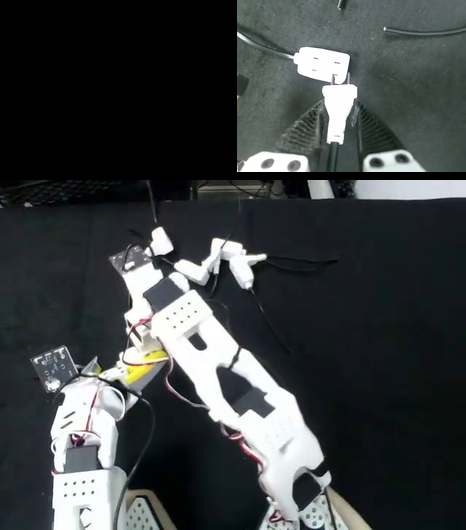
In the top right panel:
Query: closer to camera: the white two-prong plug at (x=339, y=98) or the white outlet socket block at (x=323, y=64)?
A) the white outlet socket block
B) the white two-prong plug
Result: B
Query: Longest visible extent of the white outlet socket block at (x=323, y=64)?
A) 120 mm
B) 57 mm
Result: B
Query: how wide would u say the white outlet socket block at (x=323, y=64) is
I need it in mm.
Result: 31 mm
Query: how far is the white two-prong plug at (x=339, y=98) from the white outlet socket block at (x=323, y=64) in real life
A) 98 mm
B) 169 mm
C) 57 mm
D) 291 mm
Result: C
